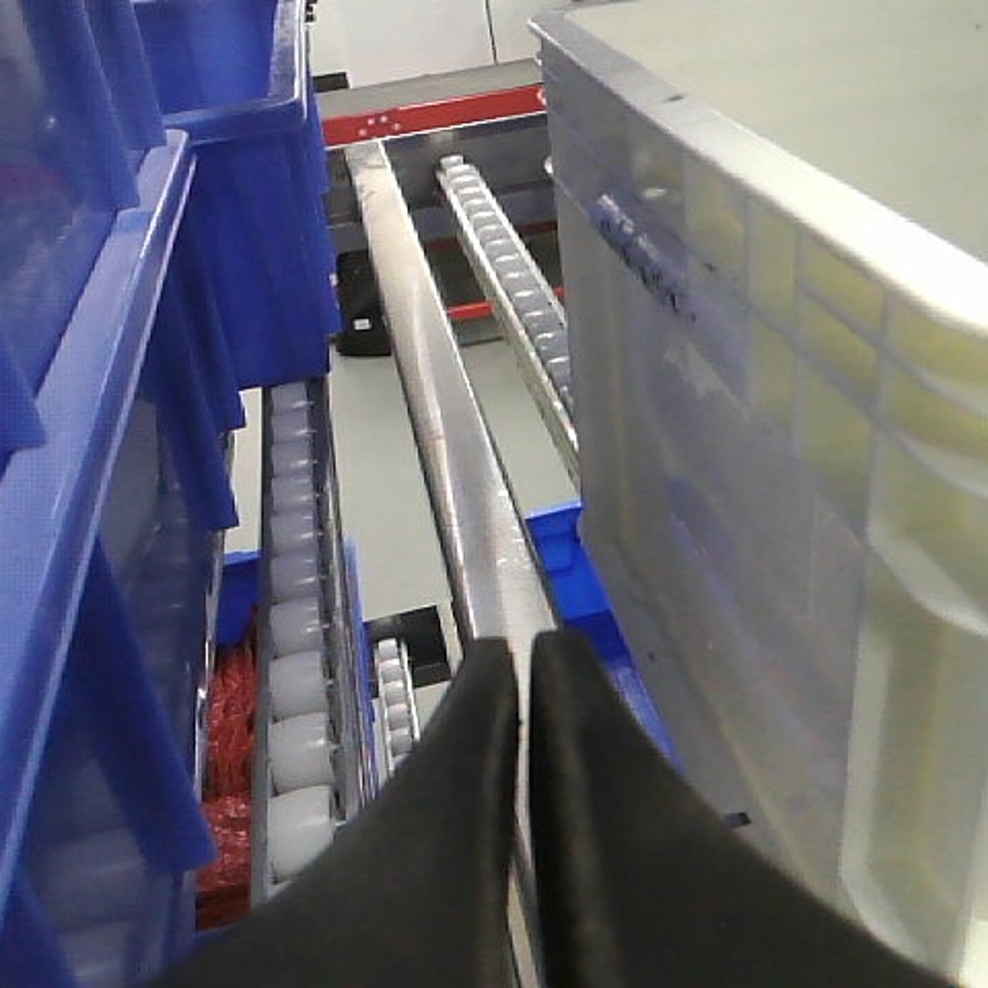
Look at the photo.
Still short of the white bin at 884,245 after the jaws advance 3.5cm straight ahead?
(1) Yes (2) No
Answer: (1)
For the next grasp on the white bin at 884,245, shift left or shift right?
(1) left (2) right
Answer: (2)
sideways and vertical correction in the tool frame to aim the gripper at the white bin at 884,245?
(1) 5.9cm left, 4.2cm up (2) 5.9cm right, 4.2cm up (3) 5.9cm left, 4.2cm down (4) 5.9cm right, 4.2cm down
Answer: (2)
